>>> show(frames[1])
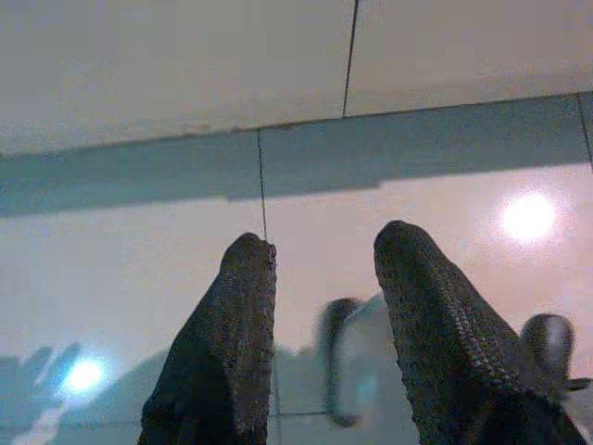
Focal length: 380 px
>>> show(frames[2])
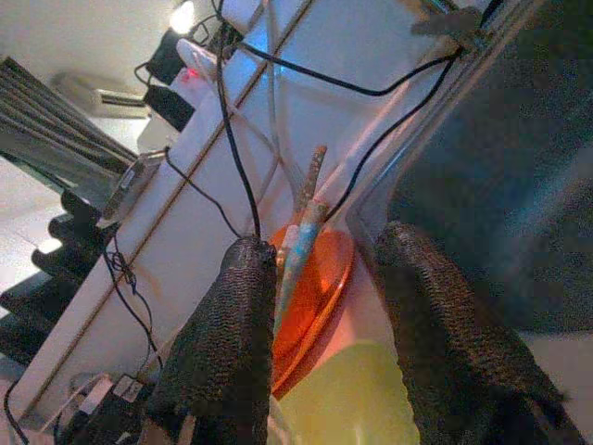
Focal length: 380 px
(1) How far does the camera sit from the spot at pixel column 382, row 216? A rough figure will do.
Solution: 15 inches
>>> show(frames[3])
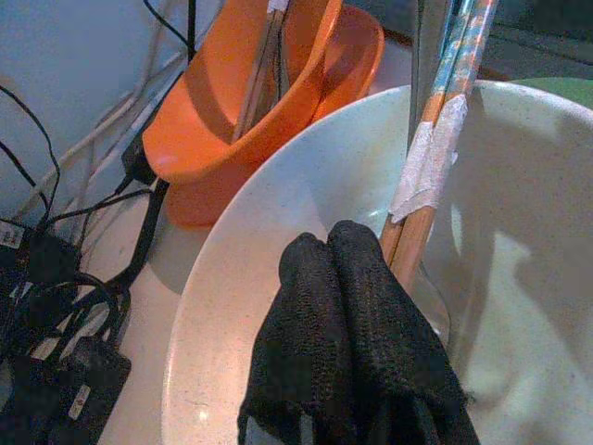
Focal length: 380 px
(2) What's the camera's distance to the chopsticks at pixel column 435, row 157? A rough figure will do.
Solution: 4 inches
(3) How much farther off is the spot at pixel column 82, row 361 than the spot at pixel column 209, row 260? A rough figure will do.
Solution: 6 inches
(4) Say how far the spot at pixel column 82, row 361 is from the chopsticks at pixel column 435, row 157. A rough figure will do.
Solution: 13 inches
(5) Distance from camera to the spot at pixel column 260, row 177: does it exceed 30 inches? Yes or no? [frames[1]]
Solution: No
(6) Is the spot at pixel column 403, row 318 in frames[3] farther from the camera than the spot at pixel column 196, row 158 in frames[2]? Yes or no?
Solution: No
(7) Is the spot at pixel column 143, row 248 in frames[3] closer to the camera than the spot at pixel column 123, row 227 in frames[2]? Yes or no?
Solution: Yes
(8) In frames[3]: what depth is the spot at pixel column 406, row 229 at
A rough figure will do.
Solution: 4 inches
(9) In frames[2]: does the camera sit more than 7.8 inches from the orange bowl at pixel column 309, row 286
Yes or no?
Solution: Yes
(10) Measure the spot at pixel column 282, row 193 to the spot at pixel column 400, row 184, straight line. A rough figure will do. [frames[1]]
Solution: 8 inches
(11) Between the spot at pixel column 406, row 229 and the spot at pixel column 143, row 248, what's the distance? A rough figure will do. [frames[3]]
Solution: 13 inches
